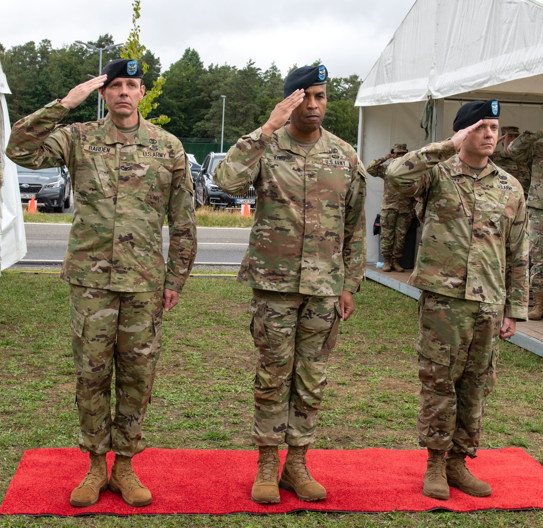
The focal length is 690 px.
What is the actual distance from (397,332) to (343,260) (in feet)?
13.2

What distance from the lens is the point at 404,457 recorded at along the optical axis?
434cm

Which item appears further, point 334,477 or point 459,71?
point 459,71

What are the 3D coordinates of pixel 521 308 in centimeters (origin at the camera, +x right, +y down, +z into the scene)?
(141, 25, 388)

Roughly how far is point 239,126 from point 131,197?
61.4 m

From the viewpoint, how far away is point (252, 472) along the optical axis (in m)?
4.00

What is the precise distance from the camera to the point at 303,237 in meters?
3.68

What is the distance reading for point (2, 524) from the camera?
3260 millimetres

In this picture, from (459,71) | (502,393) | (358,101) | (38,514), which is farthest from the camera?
(358,101)

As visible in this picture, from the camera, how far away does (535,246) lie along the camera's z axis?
7.74 meters

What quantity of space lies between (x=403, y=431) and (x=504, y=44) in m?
3.87

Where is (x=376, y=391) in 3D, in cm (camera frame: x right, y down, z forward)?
(86, 105, 564)

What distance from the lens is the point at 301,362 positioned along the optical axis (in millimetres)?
3695

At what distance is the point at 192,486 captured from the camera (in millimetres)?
3773

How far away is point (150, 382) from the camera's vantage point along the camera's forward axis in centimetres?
363

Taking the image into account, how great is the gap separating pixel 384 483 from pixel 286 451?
2.46 feet

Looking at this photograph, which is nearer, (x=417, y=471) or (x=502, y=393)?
(x=417, y=471)

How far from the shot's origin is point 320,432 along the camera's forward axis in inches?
187

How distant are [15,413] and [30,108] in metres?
65.2

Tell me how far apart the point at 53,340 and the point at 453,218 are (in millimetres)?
4422

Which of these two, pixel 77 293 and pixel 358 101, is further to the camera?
pixel 358 101

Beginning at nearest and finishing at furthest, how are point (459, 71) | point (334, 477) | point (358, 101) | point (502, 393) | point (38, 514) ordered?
point (38, 514)
point (334, 477)
point (502, 393)
point (459, 71)
point (358, 101)

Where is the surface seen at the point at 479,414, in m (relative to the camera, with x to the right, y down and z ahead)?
(1.15, 0.83, 3.81)
